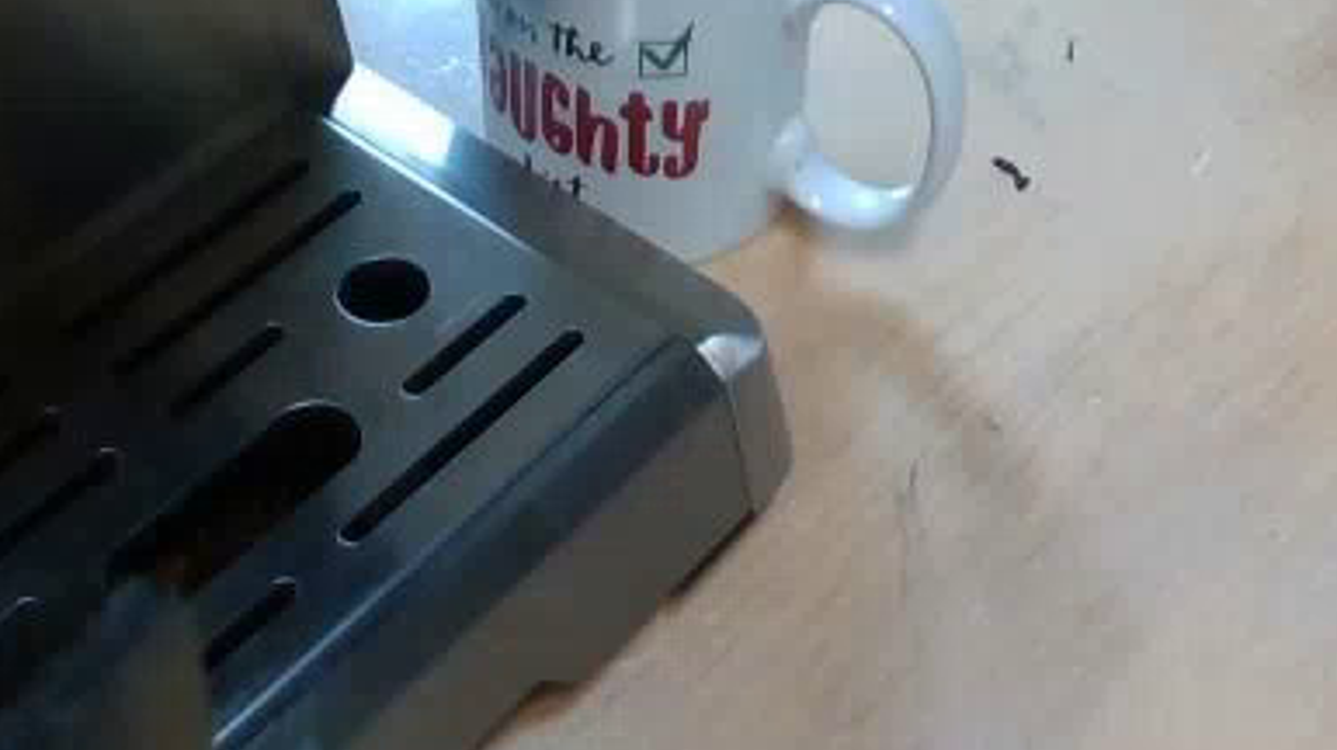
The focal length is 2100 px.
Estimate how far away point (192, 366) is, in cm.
41.5
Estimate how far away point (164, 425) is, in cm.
40.4
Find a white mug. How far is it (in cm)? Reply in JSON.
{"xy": [654, 8], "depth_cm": 45.6}
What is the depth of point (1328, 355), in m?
0.51
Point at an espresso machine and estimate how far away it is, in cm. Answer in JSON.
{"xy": [12, 95], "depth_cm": 40.2}
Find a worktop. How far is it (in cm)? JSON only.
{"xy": [1262, 390], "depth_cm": 50.5}
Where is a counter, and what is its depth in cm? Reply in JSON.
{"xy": [1297, 321], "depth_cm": 52.2}
